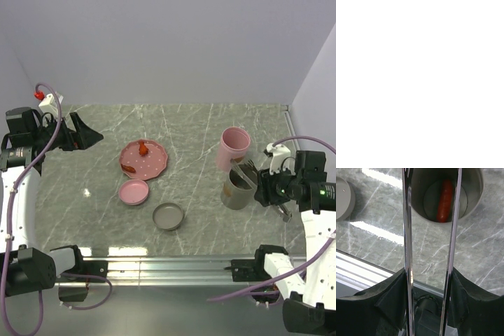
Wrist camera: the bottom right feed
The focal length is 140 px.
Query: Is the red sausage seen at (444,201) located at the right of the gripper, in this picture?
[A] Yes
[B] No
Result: A
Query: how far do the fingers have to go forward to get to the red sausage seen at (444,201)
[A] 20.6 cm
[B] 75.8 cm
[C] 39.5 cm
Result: A
